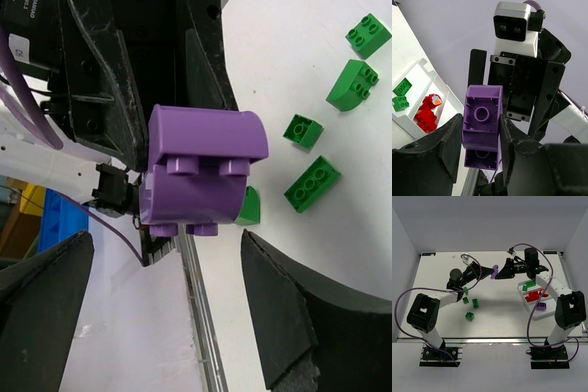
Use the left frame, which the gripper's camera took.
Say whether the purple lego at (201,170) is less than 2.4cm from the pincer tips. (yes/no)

No

